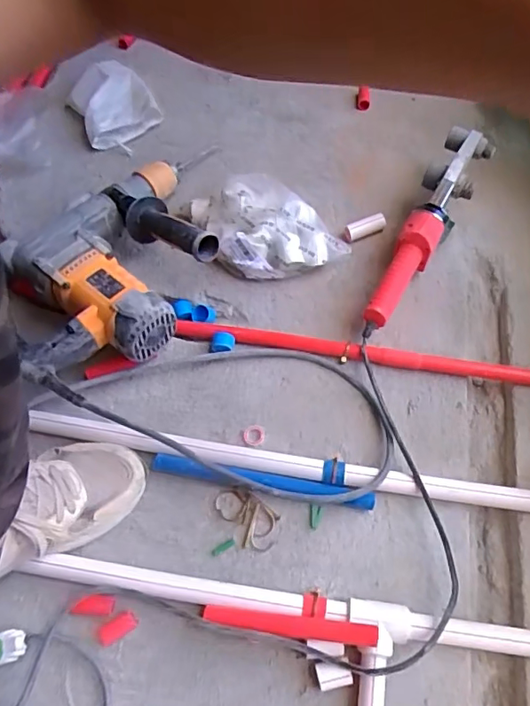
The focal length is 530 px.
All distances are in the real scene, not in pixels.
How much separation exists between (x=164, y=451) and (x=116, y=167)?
484 millimetres

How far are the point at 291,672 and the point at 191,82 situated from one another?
849mm

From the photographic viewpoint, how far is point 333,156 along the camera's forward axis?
87.2cm

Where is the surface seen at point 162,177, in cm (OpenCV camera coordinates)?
(-14.7, -25.3, 77.3)

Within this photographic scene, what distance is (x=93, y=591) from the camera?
1.911ft

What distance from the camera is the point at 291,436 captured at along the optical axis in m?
0.663

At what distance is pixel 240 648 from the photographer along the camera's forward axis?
1.864ft

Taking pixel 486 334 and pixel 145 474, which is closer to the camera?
pixel 145 474

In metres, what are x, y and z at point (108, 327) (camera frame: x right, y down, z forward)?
(-0.184, -0.030, 0.643)

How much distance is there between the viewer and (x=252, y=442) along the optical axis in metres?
0.659

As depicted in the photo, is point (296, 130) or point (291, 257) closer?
point (291, 257)

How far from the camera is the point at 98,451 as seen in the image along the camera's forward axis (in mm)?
615

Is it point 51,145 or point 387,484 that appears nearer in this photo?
point 387,484

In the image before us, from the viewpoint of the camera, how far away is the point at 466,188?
2.380 feet

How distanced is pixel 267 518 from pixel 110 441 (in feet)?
0.682

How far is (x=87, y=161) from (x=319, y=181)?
374mm

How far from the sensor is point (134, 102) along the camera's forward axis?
0.846m

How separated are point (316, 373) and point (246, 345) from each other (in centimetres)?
10.1

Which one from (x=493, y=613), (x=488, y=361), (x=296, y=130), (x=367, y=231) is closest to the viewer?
(x=493, y=613)

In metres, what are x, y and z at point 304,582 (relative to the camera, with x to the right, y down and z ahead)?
(0.045, 0.255, 0.590)

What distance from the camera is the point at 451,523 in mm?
604

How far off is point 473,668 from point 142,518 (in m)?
0.404

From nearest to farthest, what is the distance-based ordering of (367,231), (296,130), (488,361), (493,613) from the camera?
(493,613)
(488,361)
(367,231)
(296,130)
